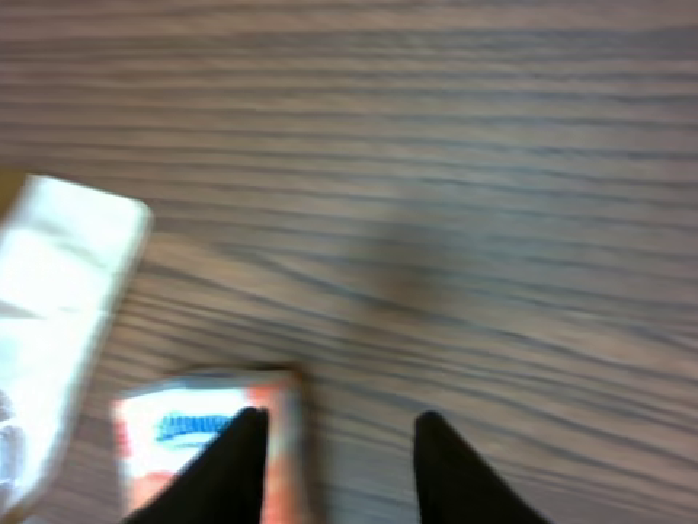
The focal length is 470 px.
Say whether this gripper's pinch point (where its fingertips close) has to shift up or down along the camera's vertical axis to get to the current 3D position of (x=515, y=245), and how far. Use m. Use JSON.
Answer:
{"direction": "up", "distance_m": 0.040}

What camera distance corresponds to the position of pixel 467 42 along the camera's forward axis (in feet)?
0.537

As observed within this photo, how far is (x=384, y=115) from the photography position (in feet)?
0.544

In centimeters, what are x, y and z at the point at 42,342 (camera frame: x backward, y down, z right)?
(-15.9, 2.8, -10.5)

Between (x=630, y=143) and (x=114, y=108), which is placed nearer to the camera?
(x=630, y=143)

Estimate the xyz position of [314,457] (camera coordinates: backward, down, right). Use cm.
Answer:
(-16.3, 6.8, -1.2)

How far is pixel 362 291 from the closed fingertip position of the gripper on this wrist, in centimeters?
7.3

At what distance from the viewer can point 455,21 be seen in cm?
16.5

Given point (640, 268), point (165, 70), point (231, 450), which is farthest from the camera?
point (165, 70)

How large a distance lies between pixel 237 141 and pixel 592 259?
12.9cm

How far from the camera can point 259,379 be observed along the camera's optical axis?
0.515 ft

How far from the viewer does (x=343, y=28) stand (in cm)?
16.9

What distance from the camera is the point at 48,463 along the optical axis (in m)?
0.173

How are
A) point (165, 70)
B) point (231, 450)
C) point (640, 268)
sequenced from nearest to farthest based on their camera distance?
1. point (231, 450)
2. point (640, 268)
3. point (165, 70)

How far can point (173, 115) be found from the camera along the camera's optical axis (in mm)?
175

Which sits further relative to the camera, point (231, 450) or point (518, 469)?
point (518, 469)

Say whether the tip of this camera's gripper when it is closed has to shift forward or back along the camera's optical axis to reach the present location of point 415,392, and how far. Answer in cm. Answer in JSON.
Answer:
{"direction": "forward", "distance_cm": 6.5}

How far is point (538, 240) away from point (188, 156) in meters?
0.128

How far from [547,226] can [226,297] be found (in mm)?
114

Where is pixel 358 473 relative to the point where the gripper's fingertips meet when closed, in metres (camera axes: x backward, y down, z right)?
(-0.066, 0.038, 0.004)

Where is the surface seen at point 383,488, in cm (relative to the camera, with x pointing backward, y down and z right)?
(-16.0, 7.7, 1.2)

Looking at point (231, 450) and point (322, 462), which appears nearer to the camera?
point (231, 450)

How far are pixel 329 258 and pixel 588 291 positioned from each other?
8.7 centimetres

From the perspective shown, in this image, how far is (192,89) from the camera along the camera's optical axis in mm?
175

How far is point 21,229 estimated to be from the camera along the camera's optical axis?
166mm

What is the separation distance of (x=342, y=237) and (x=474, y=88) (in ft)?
0.226

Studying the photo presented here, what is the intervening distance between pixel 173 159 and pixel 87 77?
1.94 inches
